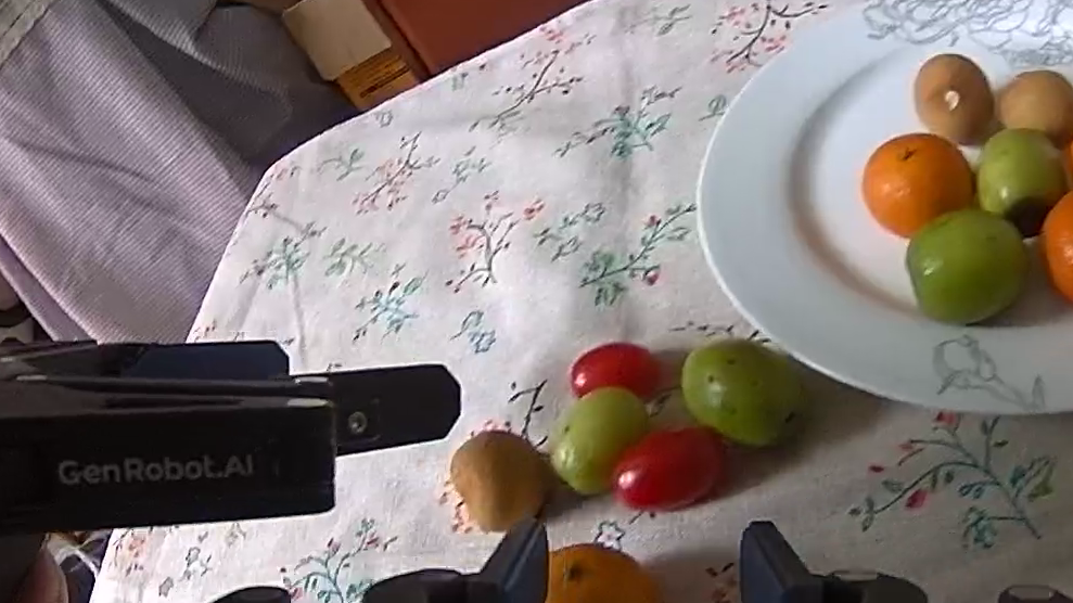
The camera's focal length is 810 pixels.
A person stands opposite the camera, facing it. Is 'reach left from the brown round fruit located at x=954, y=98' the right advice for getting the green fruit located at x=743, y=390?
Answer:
no
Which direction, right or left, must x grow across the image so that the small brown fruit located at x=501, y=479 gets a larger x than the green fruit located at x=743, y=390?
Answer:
left
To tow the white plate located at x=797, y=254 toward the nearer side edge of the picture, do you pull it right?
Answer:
yes
